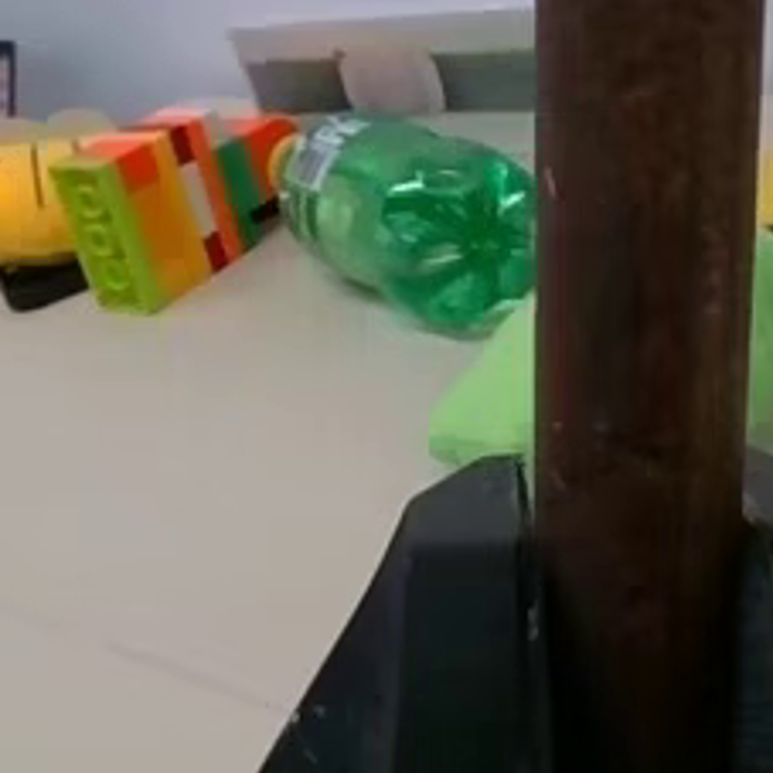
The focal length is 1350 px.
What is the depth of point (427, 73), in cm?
61.1
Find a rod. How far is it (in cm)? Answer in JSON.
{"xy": [655, 66], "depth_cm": 7.0}
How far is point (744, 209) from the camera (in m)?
0.074
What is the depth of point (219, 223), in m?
0.578
